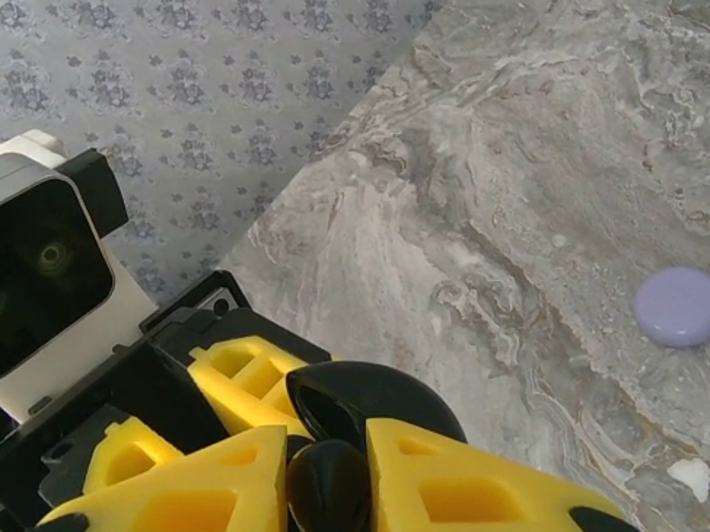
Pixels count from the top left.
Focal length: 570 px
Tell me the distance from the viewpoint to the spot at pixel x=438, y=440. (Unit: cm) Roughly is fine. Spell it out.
eight centimetres
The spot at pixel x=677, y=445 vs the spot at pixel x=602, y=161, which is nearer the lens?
the spot at pixel x=677, y=445
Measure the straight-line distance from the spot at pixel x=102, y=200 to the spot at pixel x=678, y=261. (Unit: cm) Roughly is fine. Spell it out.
thirty-six centimetres
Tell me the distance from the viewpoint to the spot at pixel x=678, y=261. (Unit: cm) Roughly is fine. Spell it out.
thirty-eight centimetres
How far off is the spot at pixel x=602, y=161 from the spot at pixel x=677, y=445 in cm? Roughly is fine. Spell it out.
twenty-two centimetres
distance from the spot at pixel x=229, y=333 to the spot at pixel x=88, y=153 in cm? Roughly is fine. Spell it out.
six centimetres
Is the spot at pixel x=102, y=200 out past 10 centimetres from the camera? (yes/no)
yes
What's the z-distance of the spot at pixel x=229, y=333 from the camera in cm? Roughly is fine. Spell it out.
sixteen centimetres
